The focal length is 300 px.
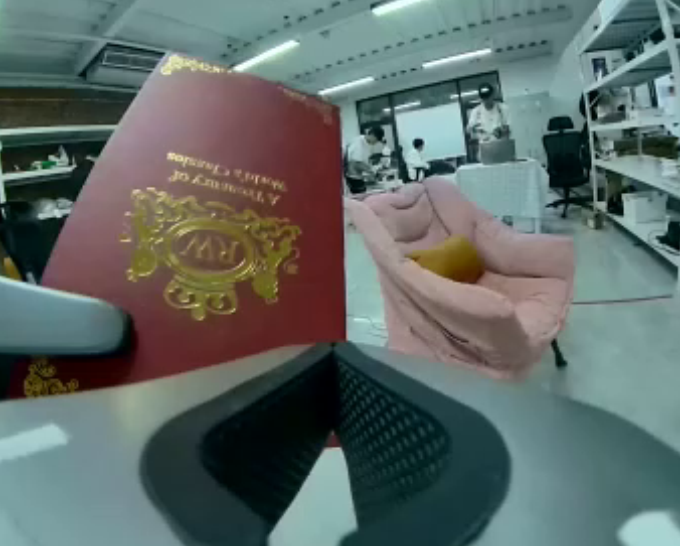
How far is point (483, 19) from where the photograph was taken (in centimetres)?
311.0

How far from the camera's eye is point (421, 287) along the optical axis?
2.869 feet

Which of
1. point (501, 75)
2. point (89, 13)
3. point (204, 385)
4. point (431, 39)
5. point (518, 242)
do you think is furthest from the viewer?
point (501, 75)

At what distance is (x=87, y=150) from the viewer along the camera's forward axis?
268.7 centimetres

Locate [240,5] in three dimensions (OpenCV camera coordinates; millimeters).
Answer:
(-1080, -2686, 2267)

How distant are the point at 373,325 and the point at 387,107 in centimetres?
438.8

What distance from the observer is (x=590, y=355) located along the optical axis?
1.166 meters

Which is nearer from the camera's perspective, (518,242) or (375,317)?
(518,242)

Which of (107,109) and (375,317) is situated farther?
(107,109)

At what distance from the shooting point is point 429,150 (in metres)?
4.851

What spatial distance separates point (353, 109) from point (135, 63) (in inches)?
142.79

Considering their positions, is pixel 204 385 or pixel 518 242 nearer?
pixel 204 385

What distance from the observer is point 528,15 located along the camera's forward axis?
2.935 metres

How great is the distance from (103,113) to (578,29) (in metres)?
7.152

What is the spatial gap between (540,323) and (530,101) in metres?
5.364

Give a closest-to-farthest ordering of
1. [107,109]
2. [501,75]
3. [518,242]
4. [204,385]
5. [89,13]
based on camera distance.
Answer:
[204,385], [518,242], [89,13], [107,109], [501,75]

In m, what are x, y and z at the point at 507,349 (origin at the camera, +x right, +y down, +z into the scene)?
(0.436, 0.218, 0.760)

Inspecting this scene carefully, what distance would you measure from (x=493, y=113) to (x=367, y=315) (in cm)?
255.7

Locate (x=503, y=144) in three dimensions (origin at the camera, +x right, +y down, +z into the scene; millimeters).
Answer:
(1685, -1239, 2651)

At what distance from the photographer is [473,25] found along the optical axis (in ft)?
10.919

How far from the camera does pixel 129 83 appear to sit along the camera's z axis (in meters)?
2.910

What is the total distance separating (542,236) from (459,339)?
0.558 meters

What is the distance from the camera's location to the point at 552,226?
2.778m
